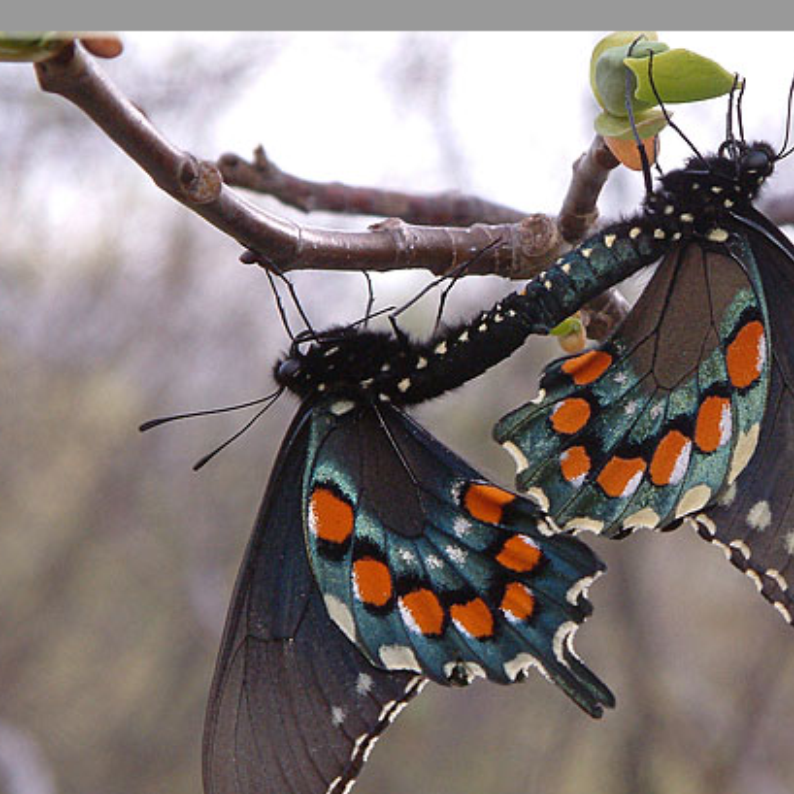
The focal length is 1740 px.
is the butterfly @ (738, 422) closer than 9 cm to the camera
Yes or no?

No

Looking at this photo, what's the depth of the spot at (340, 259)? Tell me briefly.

Around 16.1 cm.

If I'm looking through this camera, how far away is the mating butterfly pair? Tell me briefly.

Maybe 17.7 cm.

